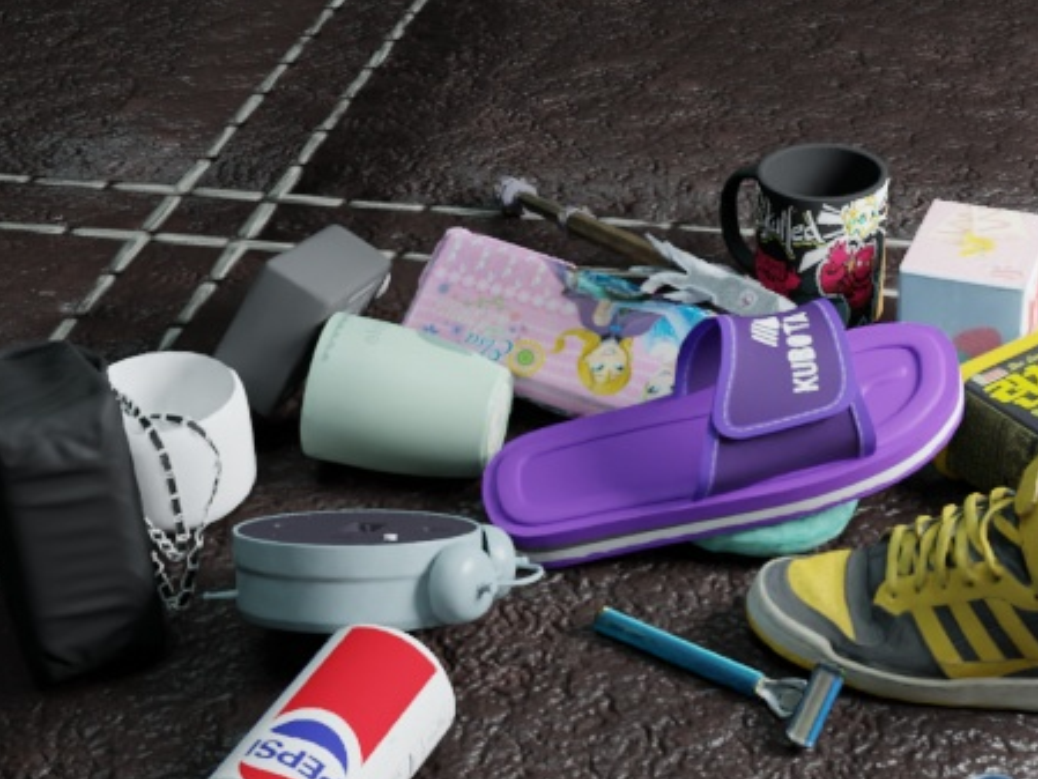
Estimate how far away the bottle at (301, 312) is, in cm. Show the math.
Opposite edges: (389, 254), (253, 414)
Real size across the view ≈ 12.7 cm
Size in the image = √((389 − 253)² + (414 − 254)²) = 210 px
Focal length ≈ 2120 px
Depth = focal length × real size / size in the image = 2120 × 12.7 / 210 = 128.2 cm
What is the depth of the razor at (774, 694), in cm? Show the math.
Opposite edges: (601, 610), (826, 723)
Real size across the view ≈ 12.5 cm
Size in the image = √((826 − 601)² + (723 − 610)²) = 252 px
Depth = focal length × real size / size in the image = 2120 × 12.5 / 252 = 105.2 cm
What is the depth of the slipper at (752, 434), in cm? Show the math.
Opposite edges: (480, 482), (961, 373)
Real size across the view ≈ 26.2 cm
Size in the image = √((961 − 480)² + (482 − 373)²) = 493 px
Depth = focal length × real size / size in the image = 2120 × 26.2 / 493 = 112.7 cm
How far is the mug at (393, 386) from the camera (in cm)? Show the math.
Opposite edges: (305, 379), (507, 426)
Real size across the view ≈ 11.9 cm
Size in the image = √((507 − 305)² + (426 − 379)²) = 207 px
Depth = focal length × real size / size in the image = 2120 × 11.9 / 207 = 121.9 cm
